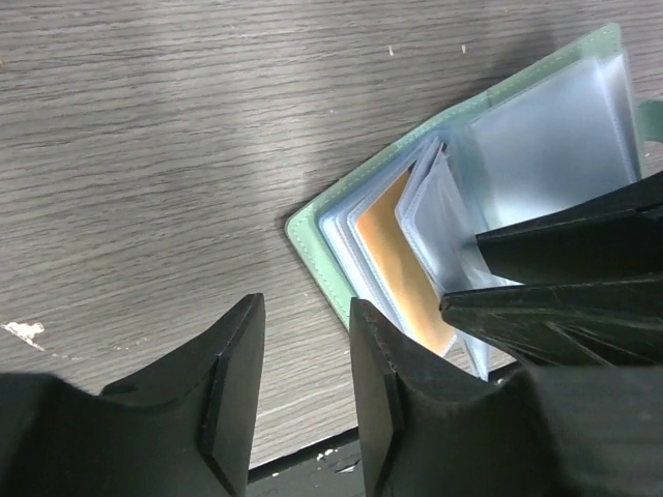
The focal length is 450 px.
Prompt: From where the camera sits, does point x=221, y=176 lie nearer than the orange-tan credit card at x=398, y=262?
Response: yes

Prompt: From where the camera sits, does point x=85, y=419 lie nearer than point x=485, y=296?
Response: yes

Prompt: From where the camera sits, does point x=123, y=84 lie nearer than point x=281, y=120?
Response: yes

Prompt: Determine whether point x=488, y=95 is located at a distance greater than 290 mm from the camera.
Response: no

